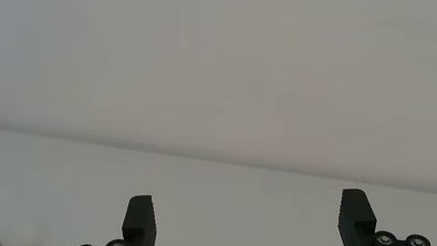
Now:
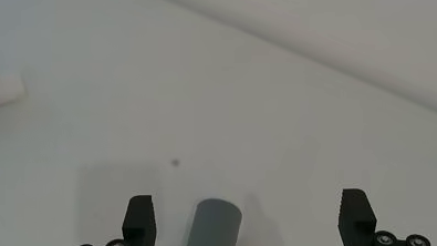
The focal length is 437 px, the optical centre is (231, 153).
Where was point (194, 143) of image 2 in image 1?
out of view
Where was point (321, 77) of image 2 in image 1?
[283, 181]
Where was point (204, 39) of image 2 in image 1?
[180, 173]
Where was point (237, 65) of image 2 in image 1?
[211, 187]
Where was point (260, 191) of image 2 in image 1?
out of view
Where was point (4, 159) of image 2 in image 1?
out of view
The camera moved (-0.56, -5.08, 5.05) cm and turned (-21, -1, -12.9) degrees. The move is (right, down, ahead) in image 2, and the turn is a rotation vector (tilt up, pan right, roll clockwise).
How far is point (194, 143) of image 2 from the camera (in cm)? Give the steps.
In image 1: out of view, so can't triangulate
Depth by eye ≈ 28.7 cm
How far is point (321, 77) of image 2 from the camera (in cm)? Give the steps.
In image 1: (283, 181)
Lens distortion: small
With the camera's turn undone = (283, 181) rotated by (21, 1, 12.9) degrees = (304, 31)
Parallax in y = 31 - 77 = -46 px
Pixels from centre = 31 - 153 = -122 px
Depth = (focal length * move down - pixels from centre * move ahead) / parallax = (437 * (-5.08) - (-122) * 5.05) / (-46) = (-2219.96 - (-616.1)) / (-46) = -1603.86 / (-46) = 34.9 cm
